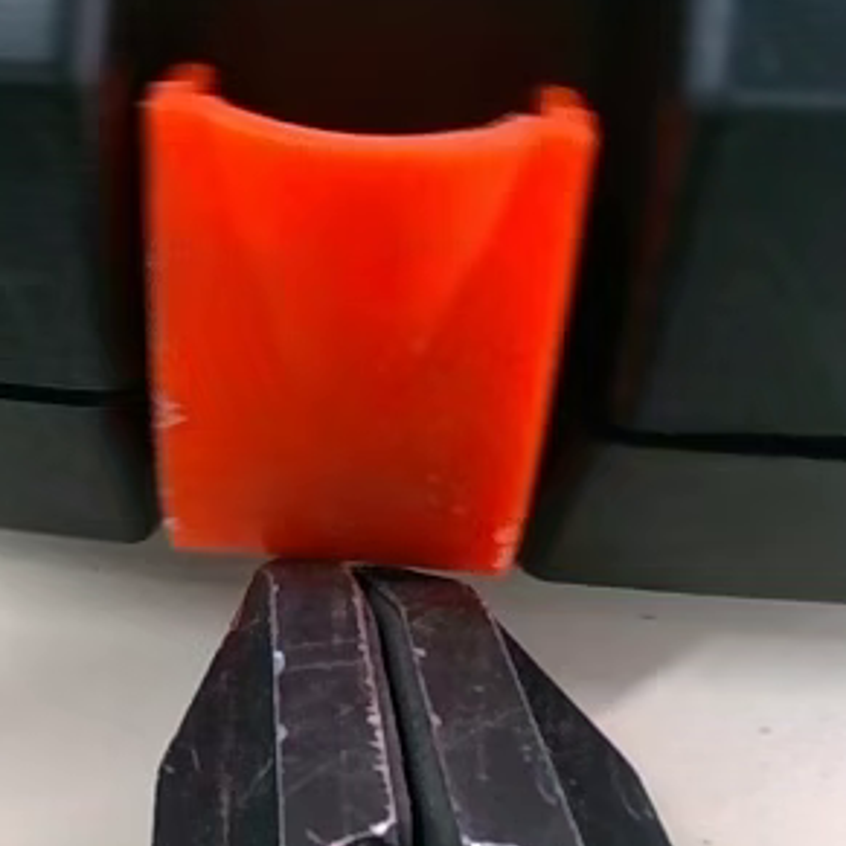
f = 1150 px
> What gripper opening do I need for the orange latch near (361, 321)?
2.7 cm
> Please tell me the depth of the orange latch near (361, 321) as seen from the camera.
7.2 cm
